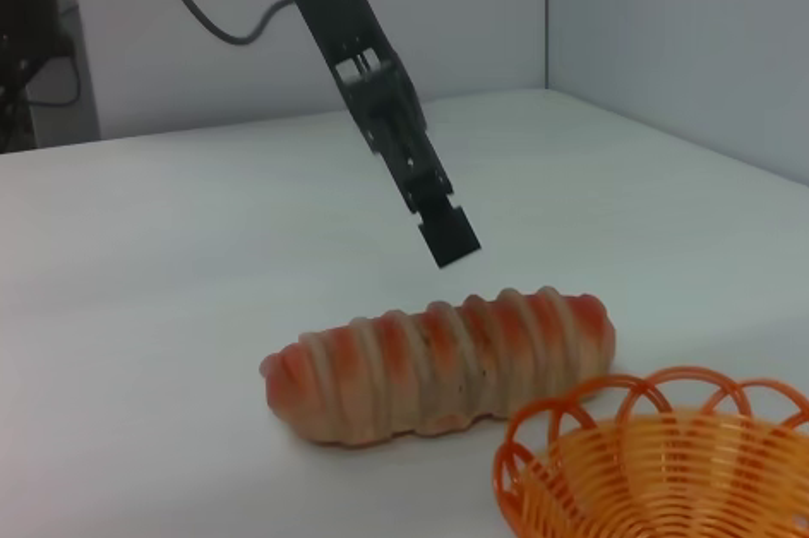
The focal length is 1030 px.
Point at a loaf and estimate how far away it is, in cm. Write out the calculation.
Pixel: (437, 360)
Edge pixels: (267, 404), (614, 332)
Size in the image = √((614 − 267)² + (404 − 332)²) = 354 px
Physical size ≈ 14.5 cm
Depth = focal length × physical size ÷ size in the image = 1030 × 14.5 ÷ 354 = 42.2 cm
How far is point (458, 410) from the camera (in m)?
0.410
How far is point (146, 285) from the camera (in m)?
0.572
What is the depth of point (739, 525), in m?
0.334
